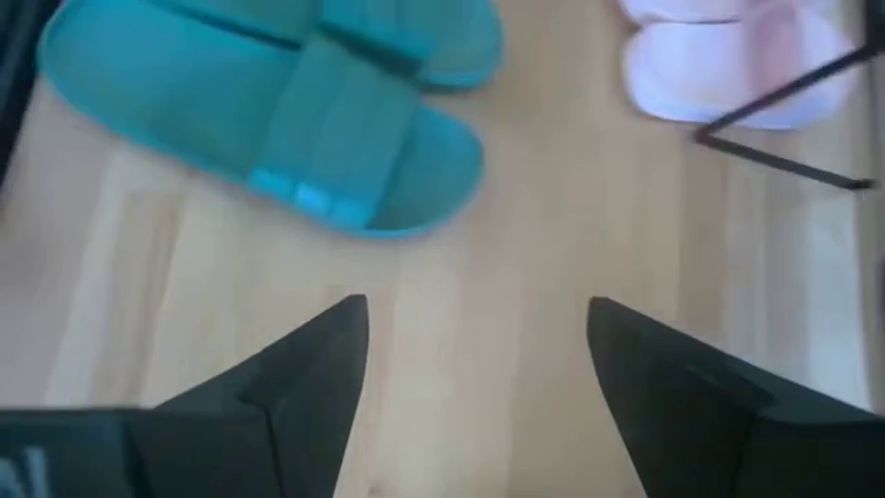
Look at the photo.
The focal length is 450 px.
distance from camera to the strap at (339, 126)? Tell me briefly.
Approximately 0.247 m.
How much higher or lower than the tool line is the strap at (339, 126), as seen by the wrist camera? Tell me briefly.
0.032 m up.
does the tool need to go right to center on the strap at (339, 126)
no
